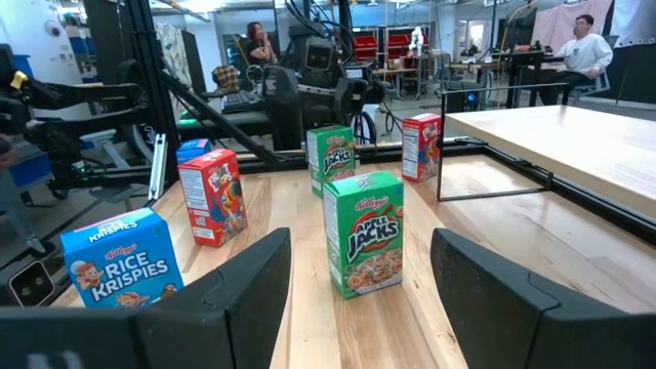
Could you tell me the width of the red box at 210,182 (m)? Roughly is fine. roughly 0.07m
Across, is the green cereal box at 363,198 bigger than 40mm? yes
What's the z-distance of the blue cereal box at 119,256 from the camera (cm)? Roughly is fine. roughly 26cm
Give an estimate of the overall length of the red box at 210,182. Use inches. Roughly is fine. roughly 5in
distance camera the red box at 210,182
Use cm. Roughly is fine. roughly 44cm
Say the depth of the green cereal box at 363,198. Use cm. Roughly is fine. roughly 32cm
